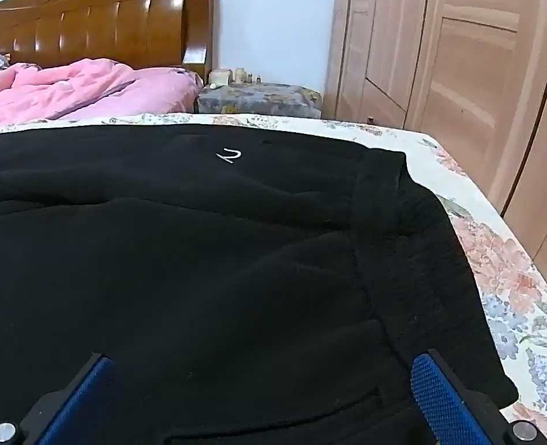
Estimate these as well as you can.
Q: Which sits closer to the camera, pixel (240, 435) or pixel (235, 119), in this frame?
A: pixel (240, 435)
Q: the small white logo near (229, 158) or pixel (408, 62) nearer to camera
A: the small white logo near (229, 158)
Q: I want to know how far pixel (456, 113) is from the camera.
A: roughly 493 mm
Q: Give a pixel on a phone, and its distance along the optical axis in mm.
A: I can't find the phone in this picture.
